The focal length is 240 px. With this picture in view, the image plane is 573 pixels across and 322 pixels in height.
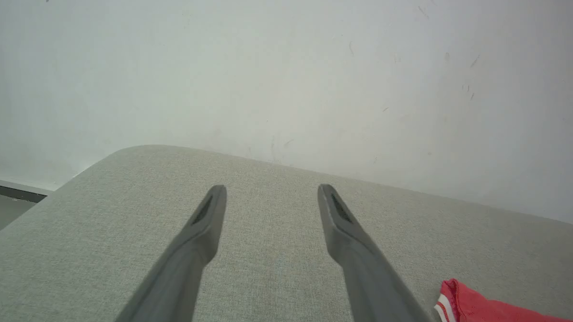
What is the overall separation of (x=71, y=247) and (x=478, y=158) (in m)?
0.792

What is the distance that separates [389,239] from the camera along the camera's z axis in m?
0.298

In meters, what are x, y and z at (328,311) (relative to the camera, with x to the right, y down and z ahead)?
(0.036, 0.131, 0.207)

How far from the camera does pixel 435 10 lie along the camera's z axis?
1.448 ft

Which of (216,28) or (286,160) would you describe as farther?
(286,160)

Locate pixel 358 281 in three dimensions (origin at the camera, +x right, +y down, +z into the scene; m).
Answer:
(0.020, 0.033, 0.065)

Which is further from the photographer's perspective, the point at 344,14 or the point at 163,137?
the point at 163,137

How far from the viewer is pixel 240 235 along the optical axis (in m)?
0.266

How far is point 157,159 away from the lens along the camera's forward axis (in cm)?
40.3

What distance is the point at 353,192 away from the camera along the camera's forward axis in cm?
39.1

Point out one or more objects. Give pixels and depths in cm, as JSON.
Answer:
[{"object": "garment", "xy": [478, 311], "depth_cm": 21.5}]

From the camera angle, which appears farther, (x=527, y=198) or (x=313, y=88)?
(x=527, y=198)

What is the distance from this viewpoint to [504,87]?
50.7 centimetres

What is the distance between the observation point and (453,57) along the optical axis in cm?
48.1

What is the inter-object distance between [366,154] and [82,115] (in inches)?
28.93

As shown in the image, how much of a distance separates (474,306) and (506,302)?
6.3 cm

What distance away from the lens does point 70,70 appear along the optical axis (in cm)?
52.2

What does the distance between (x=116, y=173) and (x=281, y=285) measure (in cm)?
30.3
